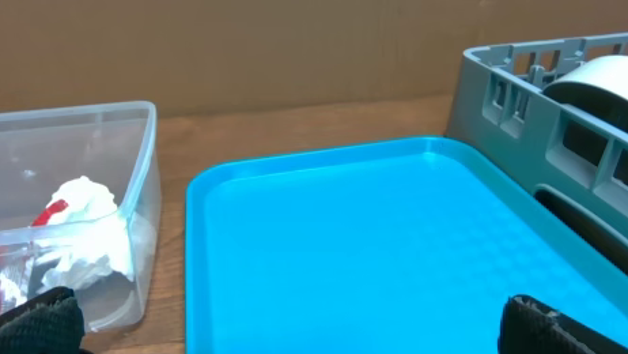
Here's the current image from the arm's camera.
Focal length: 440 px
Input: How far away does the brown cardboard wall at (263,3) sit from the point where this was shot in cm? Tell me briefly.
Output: Looks like 55.2 cm.
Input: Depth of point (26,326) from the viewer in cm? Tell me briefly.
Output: Close to 7.5 cm.
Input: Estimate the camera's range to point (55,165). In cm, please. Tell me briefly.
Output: Point (55,165) sits about 39.2 cm away.
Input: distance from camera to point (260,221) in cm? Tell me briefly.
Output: Roughly 39.9 cm.
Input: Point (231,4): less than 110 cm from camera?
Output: yep
